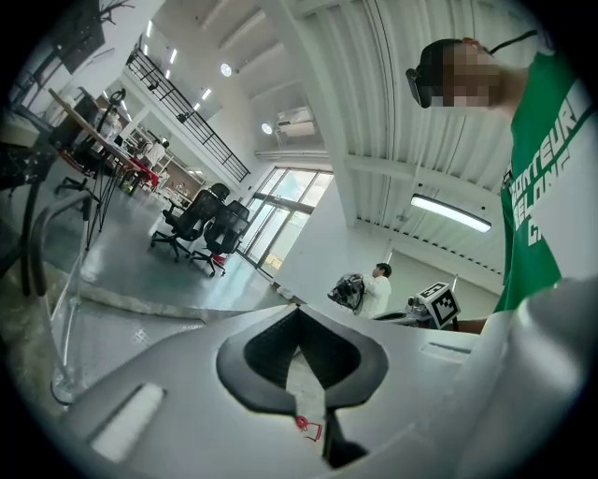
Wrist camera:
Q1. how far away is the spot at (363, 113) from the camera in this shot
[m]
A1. 1.256

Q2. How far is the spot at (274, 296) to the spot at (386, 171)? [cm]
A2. 301.8

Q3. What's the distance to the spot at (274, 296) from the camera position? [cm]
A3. 289.1

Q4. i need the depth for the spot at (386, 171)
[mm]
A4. 1623

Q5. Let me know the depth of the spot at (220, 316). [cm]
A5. 125.9

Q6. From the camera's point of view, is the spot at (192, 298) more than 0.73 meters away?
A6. yes

